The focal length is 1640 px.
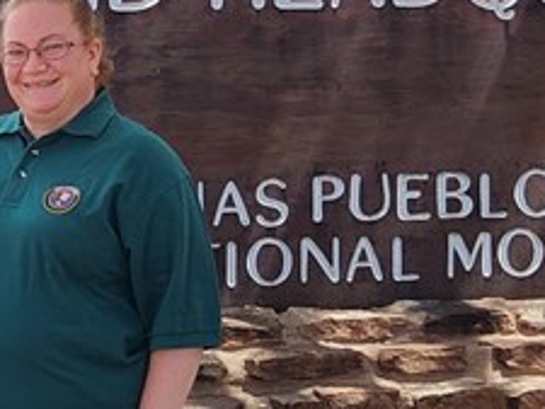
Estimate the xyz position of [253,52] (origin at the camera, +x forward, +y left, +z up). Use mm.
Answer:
(4617, 55, 429)

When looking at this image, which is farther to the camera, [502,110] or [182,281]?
[502,110]

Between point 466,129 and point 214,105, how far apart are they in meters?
0.72

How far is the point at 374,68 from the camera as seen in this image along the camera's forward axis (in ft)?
15.3

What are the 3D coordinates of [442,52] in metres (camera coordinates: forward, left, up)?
(4.69, -0.48, 0.43)

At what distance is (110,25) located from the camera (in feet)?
15.0

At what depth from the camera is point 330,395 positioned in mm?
4230

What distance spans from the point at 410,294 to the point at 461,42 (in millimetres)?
733

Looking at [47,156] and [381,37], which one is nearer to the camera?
[47,156]

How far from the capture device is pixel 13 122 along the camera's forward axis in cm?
292

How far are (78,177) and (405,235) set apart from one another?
6.66 ft

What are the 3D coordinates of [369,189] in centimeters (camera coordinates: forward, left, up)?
(465, -27, 4)

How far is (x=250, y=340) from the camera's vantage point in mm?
4464

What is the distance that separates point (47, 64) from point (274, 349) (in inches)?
70.3

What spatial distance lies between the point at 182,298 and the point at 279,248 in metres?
1.86

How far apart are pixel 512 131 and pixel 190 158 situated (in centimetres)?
93

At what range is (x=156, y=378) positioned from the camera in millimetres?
2779

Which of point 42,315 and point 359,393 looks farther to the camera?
point 359,393

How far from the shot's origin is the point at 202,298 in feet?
9.16

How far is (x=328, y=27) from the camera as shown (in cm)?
464

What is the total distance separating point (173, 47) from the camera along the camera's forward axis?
4.59 metres
